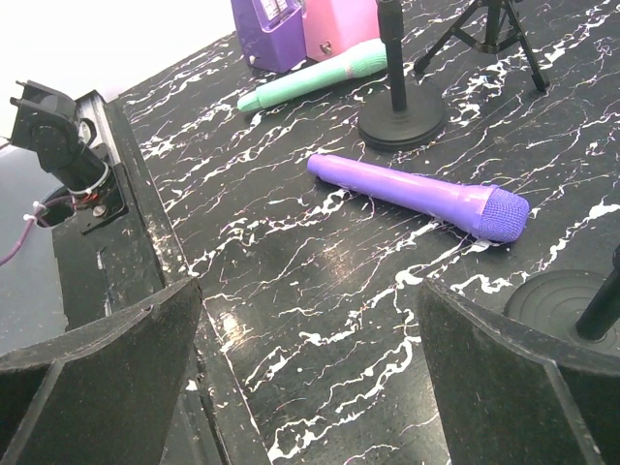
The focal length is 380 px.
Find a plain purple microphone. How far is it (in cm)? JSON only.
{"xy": [487, 212], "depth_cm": 31.8}
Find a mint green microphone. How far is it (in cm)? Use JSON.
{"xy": [364, 58], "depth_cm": 52.4}
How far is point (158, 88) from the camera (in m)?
0.71
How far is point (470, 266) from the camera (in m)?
0.34
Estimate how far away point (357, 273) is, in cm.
36.7
